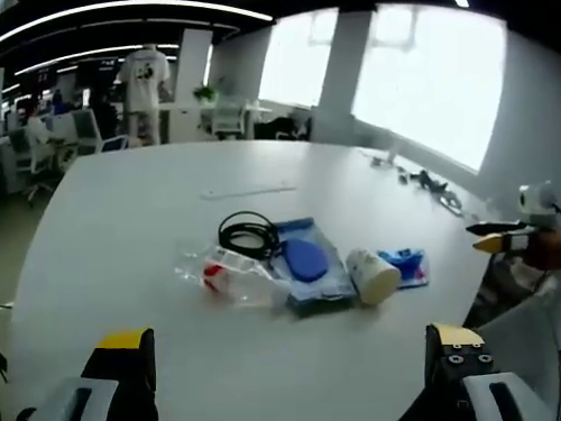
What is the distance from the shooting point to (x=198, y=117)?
3.008 meters

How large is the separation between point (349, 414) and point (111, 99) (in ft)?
9.439

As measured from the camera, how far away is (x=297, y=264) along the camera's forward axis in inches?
15.20

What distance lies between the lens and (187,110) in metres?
2.872

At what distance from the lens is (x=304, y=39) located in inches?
127.22

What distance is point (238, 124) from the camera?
3.370m

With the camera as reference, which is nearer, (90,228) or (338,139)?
(90,228)

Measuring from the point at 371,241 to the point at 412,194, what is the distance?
582 mm

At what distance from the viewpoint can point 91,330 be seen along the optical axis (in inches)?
8.09

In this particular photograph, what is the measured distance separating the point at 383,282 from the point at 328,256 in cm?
12.0

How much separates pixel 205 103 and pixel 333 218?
3.378 metres

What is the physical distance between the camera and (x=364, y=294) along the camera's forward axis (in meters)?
0.325

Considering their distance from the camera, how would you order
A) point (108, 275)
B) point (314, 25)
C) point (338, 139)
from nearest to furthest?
point (108, 275) < point (338, 139) < point (314, 25)

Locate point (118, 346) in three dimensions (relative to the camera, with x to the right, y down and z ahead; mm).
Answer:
(-70, 56, 72)

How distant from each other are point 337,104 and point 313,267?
3125mm

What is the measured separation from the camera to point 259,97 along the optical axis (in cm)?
444.9

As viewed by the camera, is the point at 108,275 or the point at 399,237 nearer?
the point at 108,275

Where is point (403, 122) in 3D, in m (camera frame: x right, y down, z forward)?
(1.357, -1.001, 2.284)

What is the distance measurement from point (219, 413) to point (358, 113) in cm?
314.3

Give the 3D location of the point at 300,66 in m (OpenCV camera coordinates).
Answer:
(0.315, -2.408, 3.458)

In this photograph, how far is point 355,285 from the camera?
0.351 metres

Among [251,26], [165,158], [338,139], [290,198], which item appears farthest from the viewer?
[251,26]
